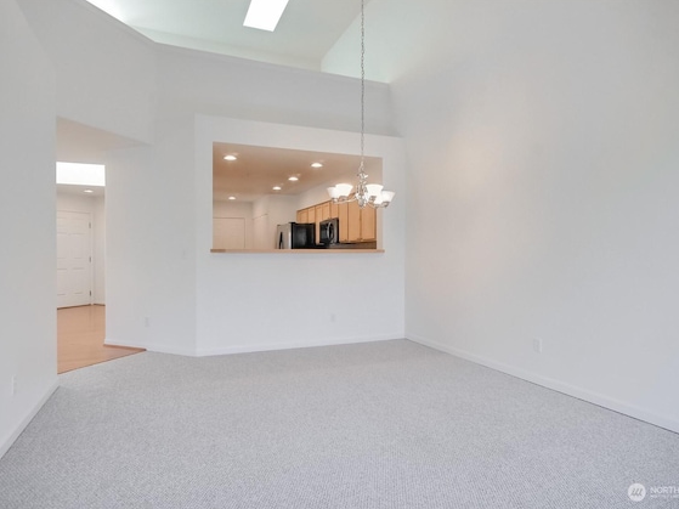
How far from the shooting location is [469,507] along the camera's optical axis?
5.92ft

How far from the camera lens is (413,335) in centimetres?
529

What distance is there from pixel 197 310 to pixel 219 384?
1202mm

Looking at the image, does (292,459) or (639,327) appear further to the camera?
(639,327)

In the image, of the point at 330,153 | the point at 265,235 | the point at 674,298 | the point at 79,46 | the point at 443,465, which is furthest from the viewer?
the point at 265,235

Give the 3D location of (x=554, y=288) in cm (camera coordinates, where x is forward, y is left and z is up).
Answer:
(344, -179, -28)

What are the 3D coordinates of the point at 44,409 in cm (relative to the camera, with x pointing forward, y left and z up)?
(289, 213, -112)

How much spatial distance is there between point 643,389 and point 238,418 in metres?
2.75

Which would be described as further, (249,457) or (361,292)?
(361,292)

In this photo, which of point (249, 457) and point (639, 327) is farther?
point (639, 327)

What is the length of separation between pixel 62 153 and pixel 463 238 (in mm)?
4938

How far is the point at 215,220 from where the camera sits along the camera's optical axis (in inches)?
422

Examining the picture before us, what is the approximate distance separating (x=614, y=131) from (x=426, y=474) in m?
2.66

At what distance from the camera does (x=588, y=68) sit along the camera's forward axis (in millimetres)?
3135

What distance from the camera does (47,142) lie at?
10.1ft

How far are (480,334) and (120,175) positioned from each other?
453cm

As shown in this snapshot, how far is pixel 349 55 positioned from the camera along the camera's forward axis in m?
7.31

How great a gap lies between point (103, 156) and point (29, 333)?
3068mm

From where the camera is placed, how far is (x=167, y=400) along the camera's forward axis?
311 centimetres

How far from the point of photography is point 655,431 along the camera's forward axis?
2630mm

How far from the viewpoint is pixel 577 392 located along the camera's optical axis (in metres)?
3.23

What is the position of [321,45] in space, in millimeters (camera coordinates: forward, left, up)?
(7974, 360, 4088)

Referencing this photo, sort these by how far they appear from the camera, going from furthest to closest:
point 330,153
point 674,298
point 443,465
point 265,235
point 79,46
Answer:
1. point 265,235
2. point 330,153
3. point 79,46
4. point 674,298
5. point 443,465
